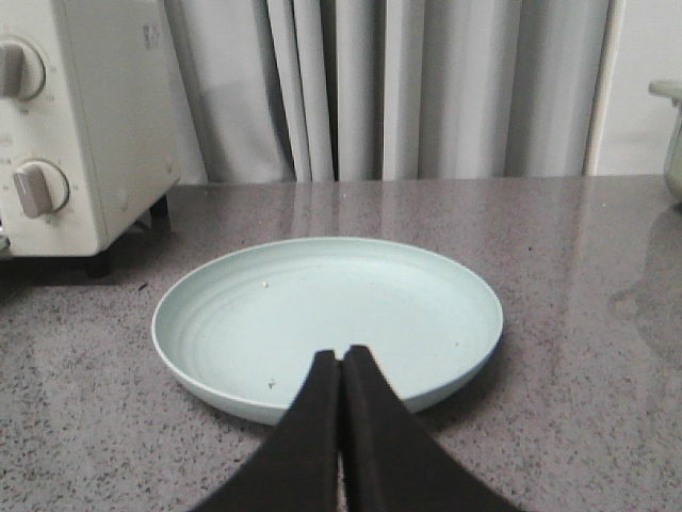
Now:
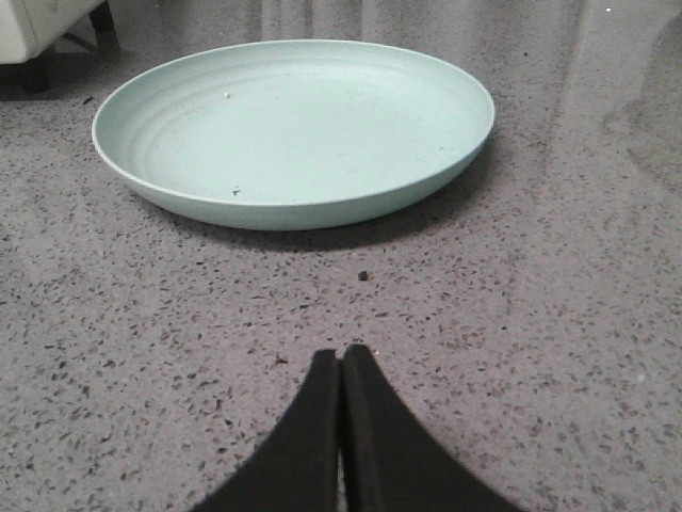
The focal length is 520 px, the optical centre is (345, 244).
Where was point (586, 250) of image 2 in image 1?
[596, 458]
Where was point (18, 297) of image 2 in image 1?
[74, 491]
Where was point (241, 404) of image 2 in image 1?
out of view
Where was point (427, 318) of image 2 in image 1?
out of view
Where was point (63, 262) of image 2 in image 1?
[115, 455]
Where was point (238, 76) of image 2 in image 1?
[275, 268]
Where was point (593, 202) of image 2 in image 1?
[599, 406]
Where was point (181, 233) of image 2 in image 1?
[221, 426]
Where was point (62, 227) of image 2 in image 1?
[115, 418]
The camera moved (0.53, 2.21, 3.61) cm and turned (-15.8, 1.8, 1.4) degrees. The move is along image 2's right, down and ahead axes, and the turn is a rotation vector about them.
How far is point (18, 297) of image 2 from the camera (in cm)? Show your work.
In image 1: (74, 491)
Lens distortion: small
Without the rotation = (74, 491) rotated by (15.8, -1.8, -1.4) degrees = (81, 341)
Shift in x = 81 - 18 = 63 px
Pixels from centre = 81 - 345 = -264 px
Depth = (focal length · move right - pixels from centre · move ahead) / shift = (520 · 0.53 - (-264) · 3.61) / 63 = (275.6 - (-953.04)) / 63 = 1228.64 / 63 = 19.5 cm
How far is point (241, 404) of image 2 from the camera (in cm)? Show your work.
In image 1: out of view, so can't triangulate
Depth ≈ 16.0 cm
